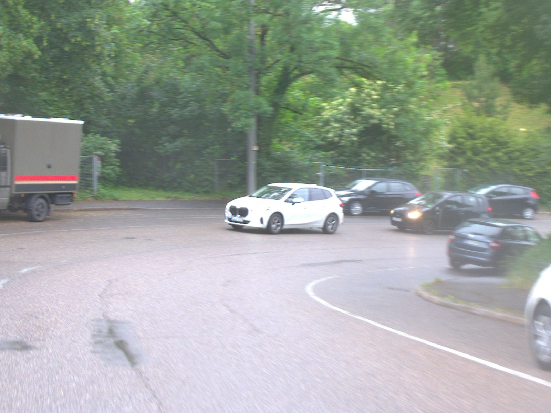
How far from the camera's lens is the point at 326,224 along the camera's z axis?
39407 mm

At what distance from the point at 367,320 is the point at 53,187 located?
22123mm

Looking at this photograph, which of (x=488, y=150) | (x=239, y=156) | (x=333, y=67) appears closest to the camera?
(x=333, y=67)

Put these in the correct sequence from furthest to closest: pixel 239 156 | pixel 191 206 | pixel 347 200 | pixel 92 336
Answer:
pixel 239 156, pixel 191 206, pixel 347 200, pixel 92 336

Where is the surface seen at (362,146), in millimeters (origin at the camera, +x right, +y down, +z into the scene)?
(3966, -2725, 54133)

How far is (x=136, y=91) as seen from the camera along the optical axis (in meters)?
49.6

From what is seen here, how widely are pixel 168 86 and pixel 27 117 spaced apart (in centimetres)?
1808

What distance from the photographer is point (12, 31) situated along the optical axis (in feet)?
108

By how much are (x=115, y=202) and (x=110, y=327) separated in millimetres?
28275

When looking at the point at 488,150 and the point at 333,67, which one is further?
the point at 488,150

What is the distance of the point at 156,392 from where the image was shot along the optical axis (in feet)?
28.6

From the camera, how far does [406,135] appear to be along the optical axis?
176ft

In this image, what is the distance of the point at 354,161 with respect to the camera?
5401 centimetres

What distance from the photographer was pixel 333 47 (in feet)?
138

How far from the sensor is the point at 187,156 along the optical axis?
2008 inches

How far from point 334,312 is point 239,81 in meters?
35.9

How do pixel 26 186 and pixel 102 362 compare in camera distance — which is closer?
pixel 102 362

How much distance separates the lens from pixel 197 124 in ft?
170

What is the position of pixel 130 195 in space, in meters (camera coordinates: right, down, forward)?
(-5.39, -0.41, 43.80)

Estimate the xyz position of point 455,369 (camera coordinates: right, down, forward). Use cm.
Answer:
(152, 137, 1001)

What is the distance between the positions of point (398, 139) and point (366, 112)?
244 centimetres

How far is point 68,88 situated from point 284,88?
383 inches

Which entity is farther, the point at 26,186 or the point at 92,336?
the point at 26,186
